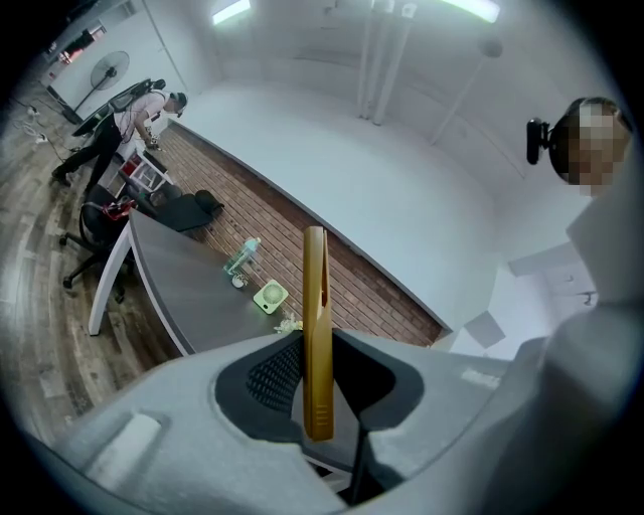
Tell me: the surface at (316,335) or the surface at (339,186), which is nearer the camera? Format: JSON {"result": "surface at (316,335)"}
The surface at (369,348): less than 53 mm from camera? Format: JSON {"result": false}
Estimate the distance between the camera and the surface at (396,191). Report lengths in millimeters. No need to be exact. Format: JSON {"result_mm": 1126}
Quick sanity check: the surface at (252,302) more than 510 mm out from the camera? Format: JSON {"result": true}
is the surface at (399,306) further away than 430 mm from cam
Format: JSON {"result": true}
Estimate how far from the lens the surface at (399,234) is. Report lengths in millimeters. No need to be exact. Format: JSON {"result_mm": 1033}
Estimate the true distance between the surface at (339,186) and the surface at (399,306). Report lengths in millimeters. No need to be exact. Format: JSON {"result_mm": 1041}
